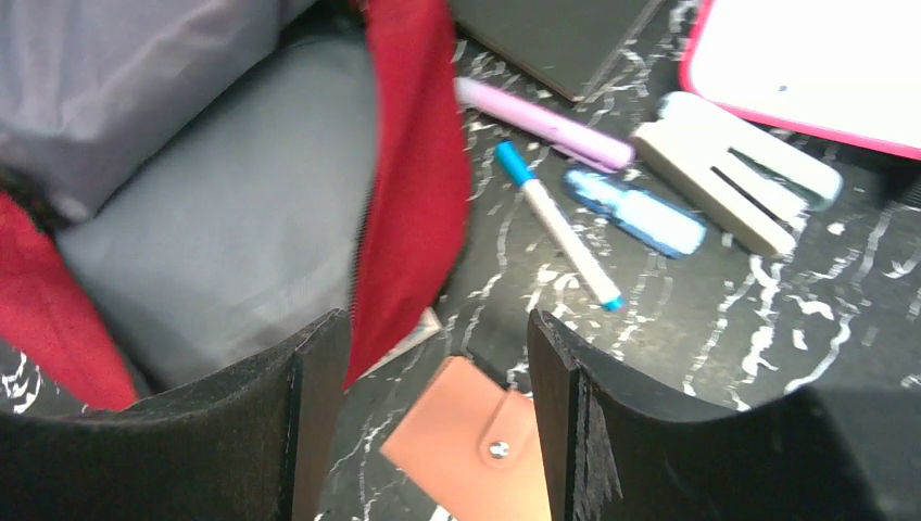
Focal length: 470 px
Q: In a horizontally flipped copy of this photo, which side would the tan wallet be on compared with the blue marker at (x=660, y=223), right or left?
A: Right
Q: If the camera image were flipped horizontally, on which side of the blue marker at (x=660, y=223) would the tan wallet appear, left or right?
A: Right
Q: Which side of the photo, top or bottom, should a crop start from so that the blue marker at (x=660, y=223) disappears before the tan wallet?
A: Top
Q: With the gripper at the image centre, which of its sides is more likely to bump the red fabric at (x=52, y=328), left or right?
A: Left
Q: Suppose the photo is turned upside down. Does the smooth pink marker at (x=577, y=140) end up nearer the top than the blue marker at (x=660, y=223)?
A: No
